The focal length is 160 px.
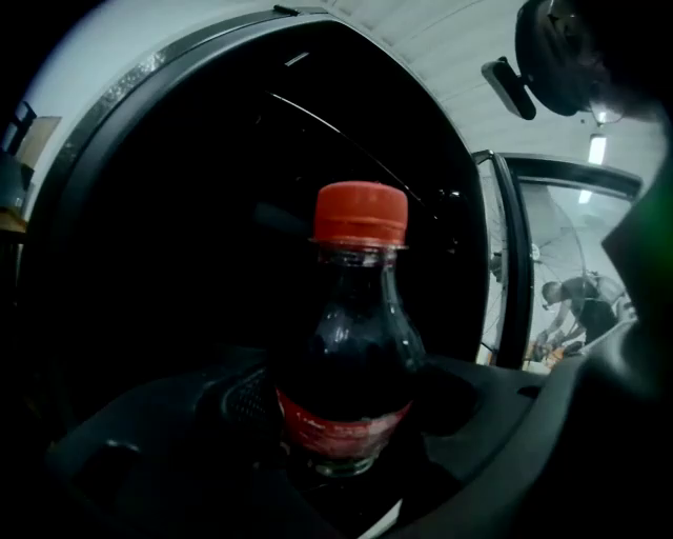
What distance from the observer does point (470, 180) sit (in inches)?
8.28

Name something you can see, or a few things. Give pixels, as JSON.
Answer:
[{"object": "dark fridge", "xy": [199, 211]}, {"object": "cola bottle", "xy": [351, 347]}]

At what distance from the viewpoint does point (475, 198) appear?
0.677ft

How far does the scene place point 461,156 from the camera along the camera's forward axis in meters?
0.194
